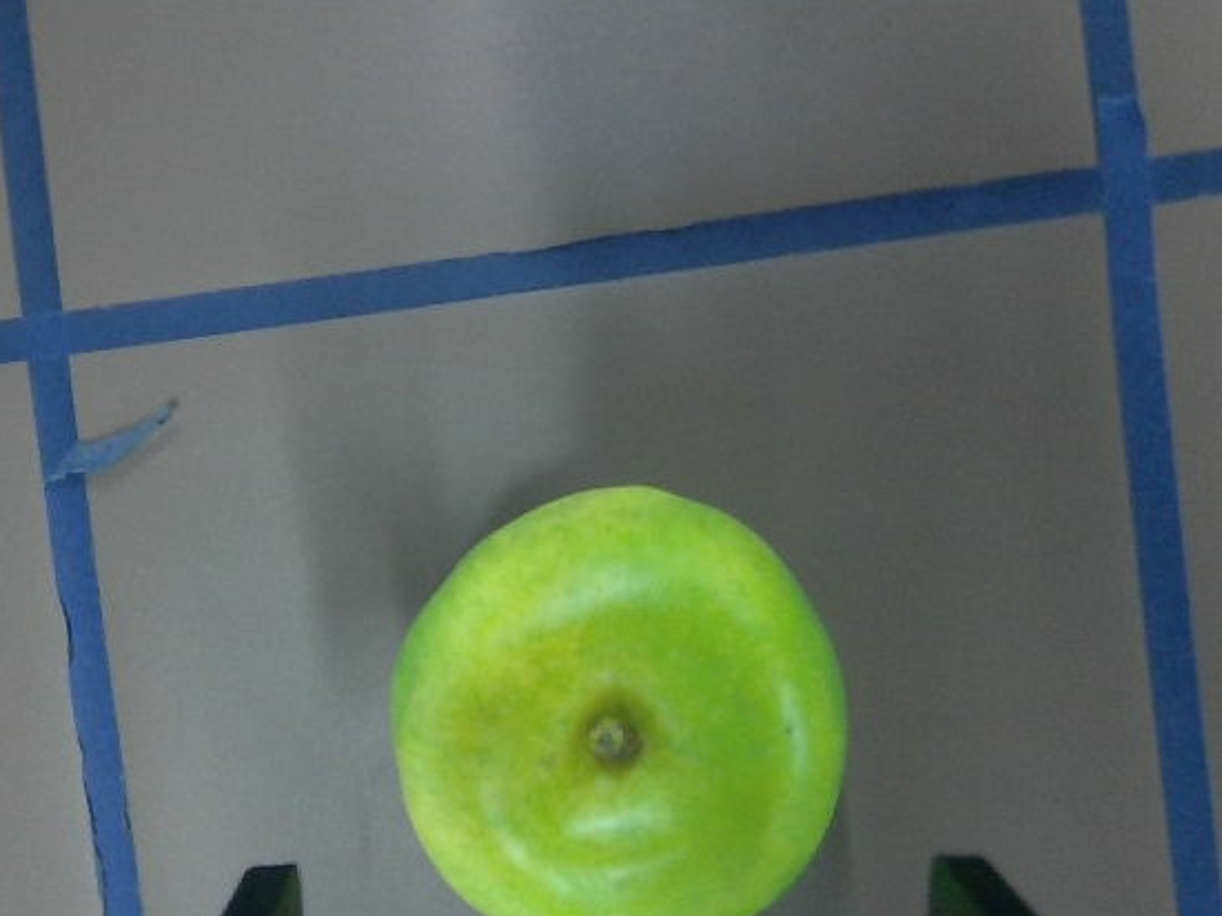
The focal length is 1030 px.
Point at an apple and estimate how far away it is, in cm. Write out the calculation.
Pixel: (619, 721)
Edge pixels: (403, 793), (832, 650)
Apparent size = √((832 - 403)² + (793 - 650)²) = 452 px
Real size ≈ 7.8 cm
Distance from the camera = focal length · real size / apparent size = 1030 · 7.8 / 452 = 17.8 cm
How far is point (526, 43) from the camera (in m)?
0.22
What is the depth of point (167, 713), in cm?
23.4
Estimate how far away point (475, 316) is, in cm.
22.6
